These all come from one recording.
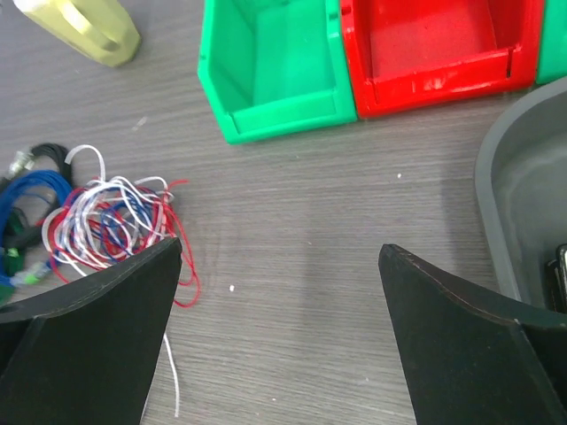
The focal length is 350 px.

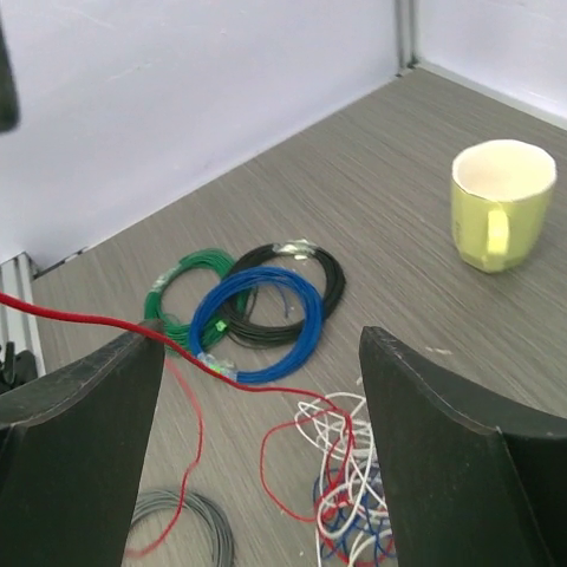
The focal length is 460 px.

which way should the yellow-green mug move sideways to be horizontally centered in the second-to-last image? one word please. Right.
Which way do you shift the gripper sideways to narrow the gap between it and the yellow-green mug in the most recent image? Right.
